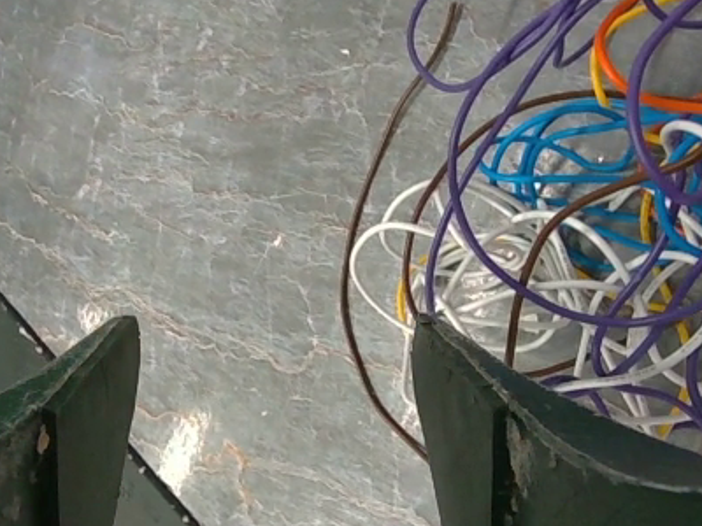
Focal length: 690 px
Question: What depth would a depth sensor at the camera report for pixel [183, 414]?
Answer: Around 11.3 inches.

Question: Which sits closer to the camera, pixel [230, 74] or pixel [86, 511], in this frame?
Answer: Pixel [86, 511].

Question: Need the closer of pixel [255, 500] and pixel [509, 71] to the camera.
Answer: Pixel [509, 71].

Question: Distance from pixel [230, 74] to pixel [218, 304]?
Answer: Around 3.7 inches.

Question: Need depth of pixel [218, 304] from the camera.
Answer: Around 10.9 inches.

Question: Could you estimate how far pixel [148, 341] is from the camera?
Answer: Around 11.8 inches.

